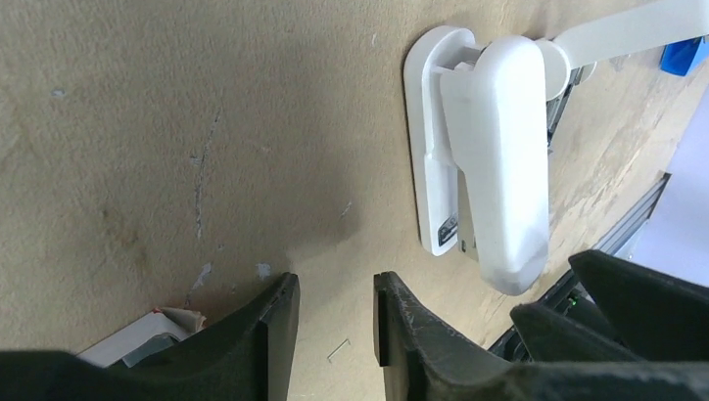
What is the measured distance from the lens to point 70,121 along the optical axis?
8.5 centimetres

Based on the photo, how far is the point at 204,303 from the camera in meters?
0.13

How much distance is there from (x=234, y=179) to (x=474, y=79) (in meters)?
0.07

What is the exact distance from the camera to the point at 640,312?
162mm

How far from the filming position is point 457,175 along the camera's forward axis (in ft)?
0.54

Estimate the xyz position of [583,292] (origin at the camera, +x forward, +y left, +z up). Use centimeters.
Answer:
(45.4, -25.2, -10.2)

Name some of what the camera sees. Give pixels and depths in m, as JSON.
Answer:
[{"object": "stapler", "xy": [493, 167], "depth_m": 0.135}]

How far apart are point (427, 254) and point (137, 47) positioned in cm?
16.2

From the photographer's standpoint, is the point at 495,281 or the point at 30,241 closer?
the point at 30,241

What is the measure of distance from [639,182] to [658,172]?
0.263ft

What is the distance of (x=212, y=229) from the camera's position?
12.0 centimetres

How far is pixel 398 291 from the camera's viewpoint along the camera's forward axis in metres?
0.12

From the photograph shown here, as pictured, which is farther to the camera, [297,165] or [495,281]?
[495,281]

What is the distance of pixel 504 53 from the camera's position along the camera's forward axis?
119 millimetres

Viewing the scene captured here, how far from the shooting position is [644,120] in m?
0.39

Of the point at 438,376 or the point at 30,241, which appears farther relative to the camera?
the point at 30,241

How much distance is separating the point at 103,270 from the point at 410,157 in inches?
4.38

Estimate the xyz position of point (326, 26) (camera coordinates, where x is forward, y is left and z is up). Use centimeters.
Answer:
(11.6, 0.8, 4.7)
